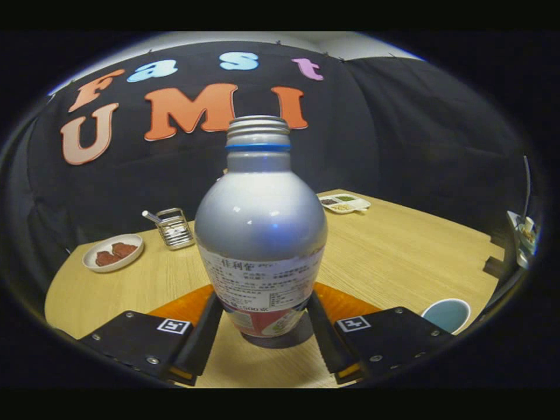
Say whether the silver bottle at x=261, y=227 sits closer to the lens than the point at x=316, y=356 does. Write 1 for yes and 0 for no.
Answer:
1
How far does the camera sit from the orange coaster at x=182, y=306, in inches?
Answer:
~3.4 in.
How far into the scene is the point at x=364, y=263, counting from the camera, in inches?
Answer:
~11.3 in.
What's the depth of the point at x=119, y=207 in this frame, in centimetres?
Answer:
~44.5 cm.
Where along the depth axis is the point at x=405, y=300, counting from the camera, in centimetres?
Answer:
~19.4 cm.
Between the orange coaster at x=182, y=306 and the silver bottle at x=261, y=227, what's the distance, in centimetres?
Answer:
~7.7 cm.
